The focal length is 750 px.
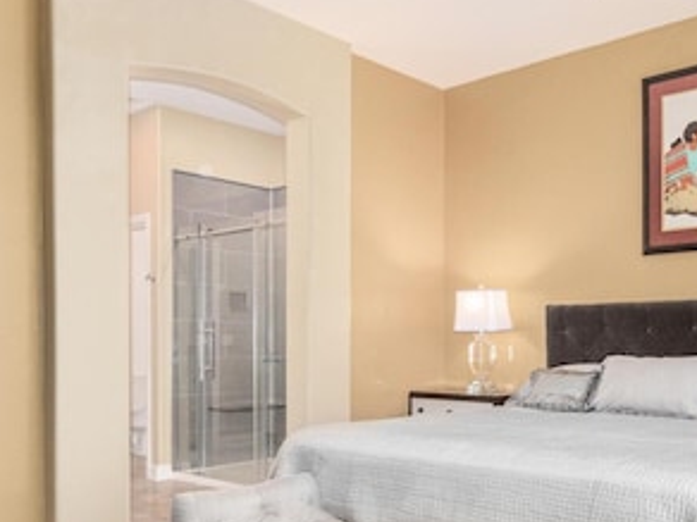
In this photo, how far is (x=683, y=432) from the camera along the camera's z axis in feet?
8.30

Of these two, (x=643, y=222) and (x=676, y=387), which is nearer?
(x=676, y=387)

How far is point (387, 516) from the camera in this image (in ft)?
7.58

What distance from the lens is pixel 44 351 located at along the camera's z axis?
11.6 feet

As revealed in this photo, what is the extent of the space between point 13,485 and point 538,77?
11.8 ft

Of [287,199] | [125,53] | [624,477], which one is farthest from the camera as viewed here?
[287,199]

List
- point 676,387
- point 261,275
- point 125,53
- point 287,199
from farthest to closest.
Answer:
1. point 261,275
2. point 287,199
3. point 125,53
4. point 676,387

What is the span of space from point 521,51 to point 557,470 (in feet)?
10.8

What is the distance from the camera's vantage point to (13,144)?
3.54 meters

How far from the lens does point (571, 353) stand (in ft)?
13.7

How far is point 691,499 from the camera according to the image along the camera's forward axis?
1.62m

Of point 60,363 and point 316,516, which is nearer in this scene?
point 316,516

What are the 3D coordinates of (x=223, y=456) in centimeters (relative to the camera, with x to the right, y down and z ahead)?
(-87, 142, 555)

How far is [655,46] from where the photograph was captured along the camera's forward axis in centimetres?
411

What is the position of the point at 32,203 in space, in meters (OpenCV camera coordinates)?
(-1.31, -0.22, 3.57)

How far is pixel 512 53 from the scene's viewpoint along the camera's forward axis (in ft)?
15.3

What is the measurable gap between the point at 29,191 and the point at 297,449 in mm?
1708

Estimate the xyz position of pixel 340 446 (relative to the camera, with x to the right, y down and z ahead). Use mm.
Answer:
(-21, 647, 2593)

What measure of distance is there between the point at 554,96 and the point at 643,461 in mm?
3163

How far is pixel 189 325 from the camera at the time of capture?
583 centimetres

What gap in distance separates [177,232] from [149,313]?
2.17 ft

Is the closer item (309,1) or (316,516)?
(316,516)

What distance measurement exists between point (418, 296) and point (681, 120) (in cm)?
203
